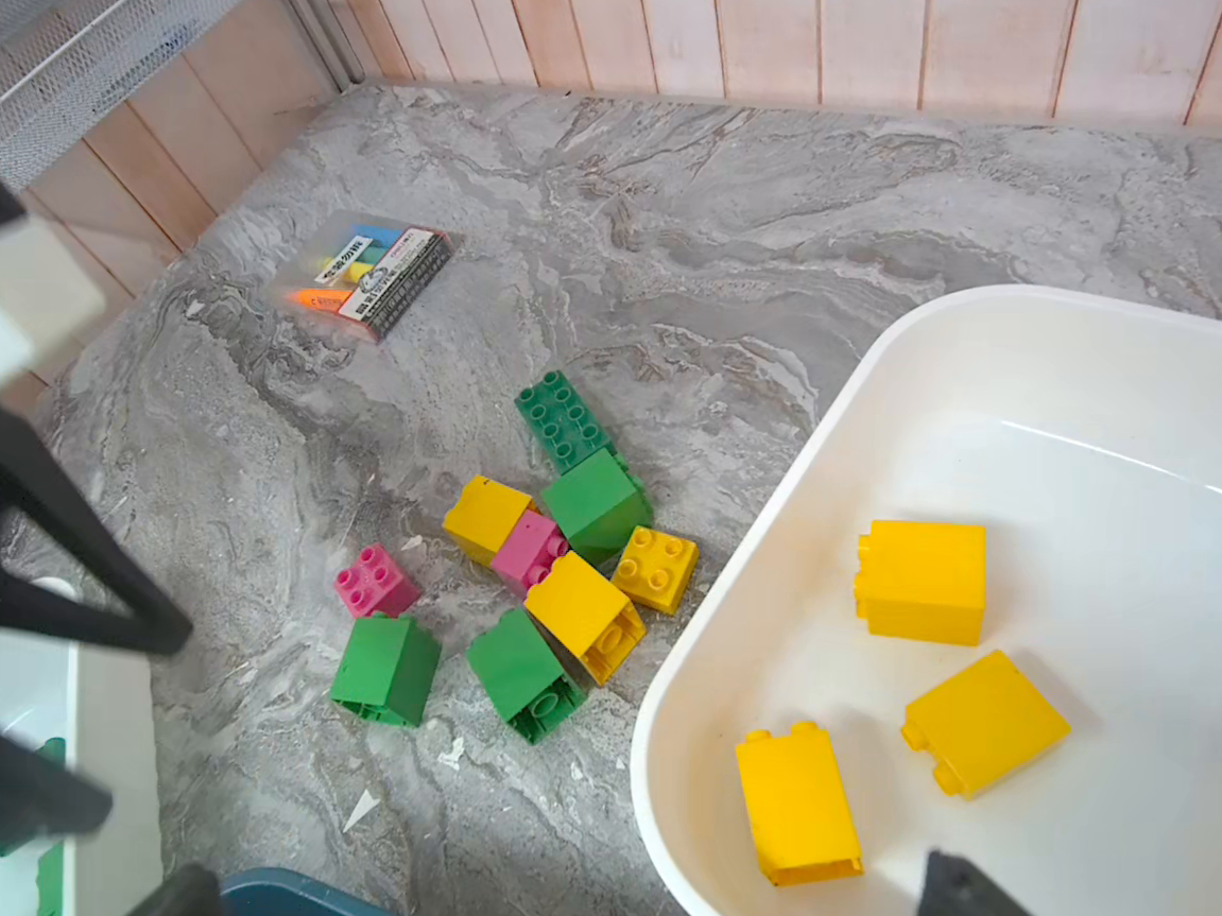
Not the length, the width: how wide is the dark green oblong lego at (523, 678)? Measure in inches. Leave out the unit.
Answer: 1.2
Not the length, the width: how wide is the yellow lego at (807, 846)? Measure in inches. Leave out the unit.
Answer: 1.3
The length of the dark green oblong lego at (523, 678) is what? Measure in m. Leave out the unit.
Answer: 0.050
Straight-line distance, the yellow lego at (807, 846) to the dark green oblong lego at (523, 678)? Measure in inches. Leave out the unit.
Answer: 4.8
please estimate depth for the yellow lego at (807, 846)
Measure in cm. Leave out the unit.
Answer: 22.8
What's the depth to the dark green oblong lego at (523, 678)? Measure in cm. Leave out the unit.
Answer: 29.8
